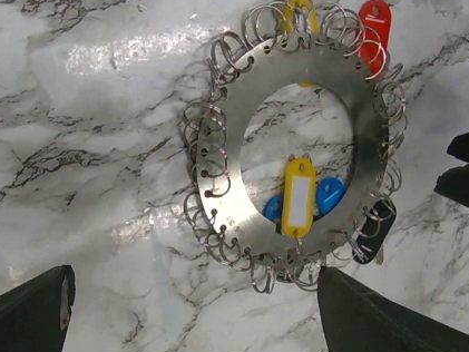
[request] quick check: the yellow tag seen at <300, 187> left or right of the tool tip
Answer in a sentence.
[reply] Pretty sure it's right.
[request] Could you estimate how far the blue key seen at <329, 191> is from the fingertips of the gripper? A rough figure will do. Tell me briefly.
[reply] Around 6 inches, I'd say.
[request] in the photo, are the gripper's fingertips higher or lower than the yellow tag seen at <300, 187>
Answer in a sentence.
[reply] In the photo, the gripper's fingertips appear lower than the yellow tag seen at <300, 187>.
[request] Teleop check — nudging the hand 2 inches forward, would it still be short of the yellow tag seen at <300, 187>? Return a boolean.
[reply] True
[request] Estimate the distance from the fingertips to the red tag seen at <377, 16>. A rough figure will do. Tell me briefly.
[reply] 9 inches away.
